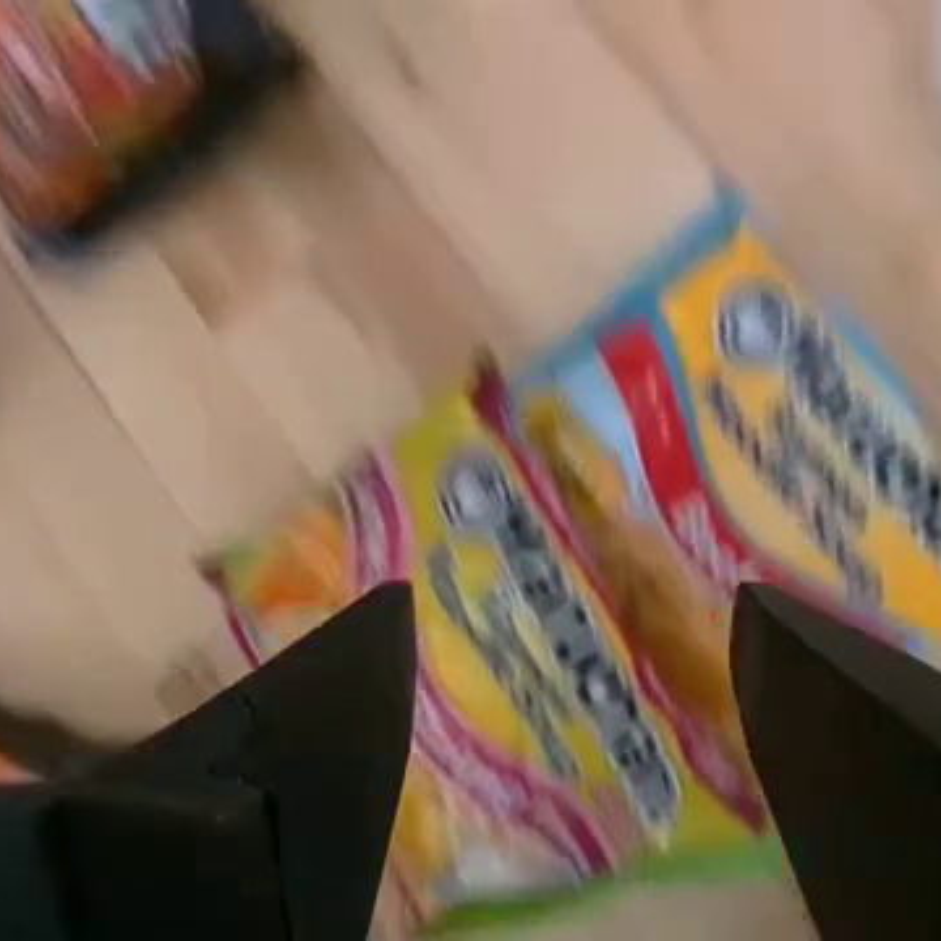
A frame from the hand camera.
[request] If the robot grabbed the blue-edged packet at pixel column 856, row 471 when it meant to grab the green-edged packet at pixel column 542, row 657, did it err to the left or right?
[reply] right
[request] Quick one, camera's view: which side of the blue-edged packet at pixel column 856, row 471 is farther from the gripper, left or right?
[reply] right
